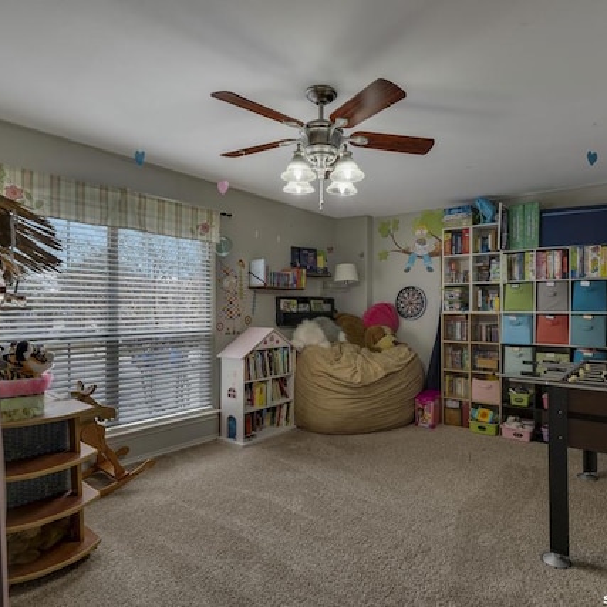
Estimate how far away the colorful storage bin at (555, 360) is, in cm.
376.8
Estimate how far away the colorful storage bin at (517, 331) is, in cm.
394.1
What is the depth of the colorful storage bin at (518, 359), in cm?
394.1
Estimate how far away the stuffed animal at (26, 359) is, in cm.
188.4
